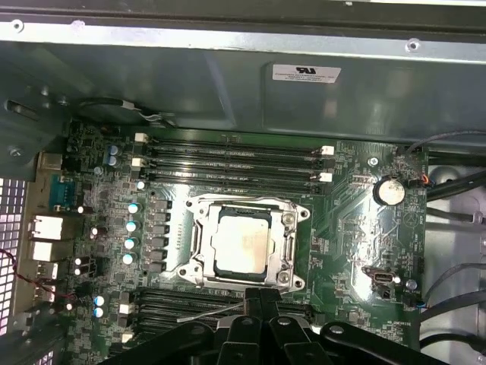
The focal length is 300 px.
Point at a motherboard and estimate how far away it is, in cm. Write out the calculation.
Location: (198, 217)
Edge pixels: (73, 242), (422, 255)
Apparent span = sqrt((422 - 73)^2 + (255 - 242)^2) = 349 px
Actual span ≈ 29.0 cm
Depth = focal length * actual span / apparent span = 300 * 29.0 / 349 = 24.9 cm
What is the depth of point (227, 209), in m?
0.25
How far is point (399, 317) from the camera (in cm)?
23.6
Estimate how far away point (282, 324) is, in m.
0.11
